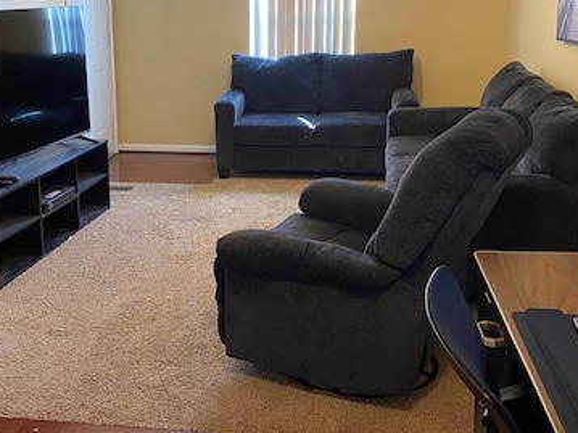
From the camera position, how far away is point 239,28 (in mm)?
6567

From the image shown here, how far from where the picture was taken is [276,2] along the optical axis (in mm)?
6514

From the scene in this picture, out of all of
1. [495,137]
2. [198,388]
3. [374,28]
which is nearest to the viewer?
[495,137]

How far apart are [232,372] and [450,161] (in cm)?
119

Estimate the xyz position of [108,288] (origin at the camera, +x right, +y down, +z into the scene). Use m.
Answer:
(-0.91, 0.36, 3.77)

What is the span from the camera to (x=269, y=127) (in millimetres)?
5811

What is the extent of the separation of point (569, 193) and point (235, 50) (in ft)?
13.1

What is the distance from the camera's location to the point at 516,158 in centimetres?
250

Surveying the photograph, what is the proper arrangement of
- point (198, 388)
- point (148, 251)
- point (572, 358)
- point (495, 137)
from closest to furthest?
point (572, 358) < point (495, 137) < point (198, 388) < point (148, 251)

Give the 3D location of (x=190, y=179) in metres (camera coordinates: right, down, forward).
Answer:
(-0.78, -0.29, 5.94)

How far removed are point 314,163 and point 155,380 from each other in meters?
3.22

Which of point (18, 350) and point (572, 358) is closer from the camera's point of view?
point (572, 358)

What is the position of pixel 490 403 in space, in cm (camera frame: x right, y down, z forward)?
(30, 27, 117)

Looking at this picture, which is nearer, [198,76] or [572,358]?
[572,358]

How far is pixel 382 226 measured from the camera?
8.51ft

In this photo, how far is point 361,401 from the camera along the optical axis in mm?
2802

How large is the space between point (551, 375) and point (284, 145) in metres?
4.48

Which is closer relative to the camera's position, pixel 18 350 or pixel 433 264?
pixel 433 264

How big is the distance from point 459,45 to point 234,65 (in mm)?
1920

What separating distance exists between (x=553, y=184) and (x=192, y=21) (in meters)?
4.16

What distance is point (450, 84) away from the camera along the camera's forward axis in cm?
650

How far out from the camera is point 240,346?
287 centimetres

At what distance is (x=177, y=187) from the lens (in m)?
5.69
